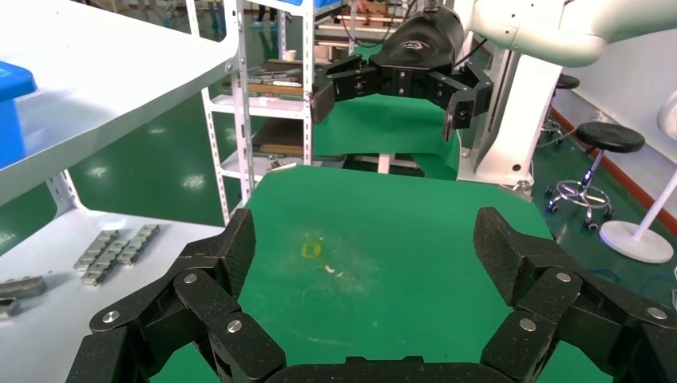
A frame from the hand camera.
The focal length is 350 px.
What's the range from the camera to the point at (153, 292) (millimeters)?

103 millimeters

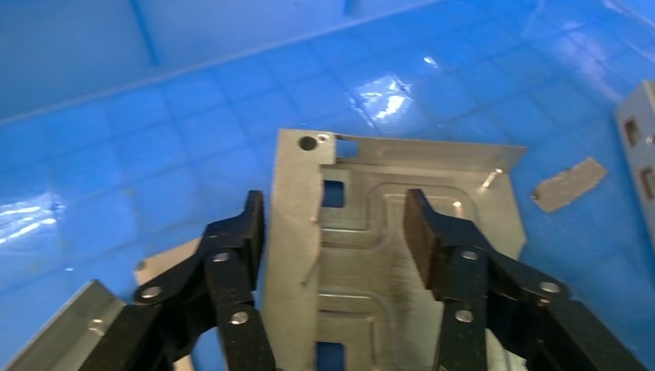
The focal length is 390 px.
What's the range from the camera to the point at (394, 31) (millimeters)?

345 millimeters

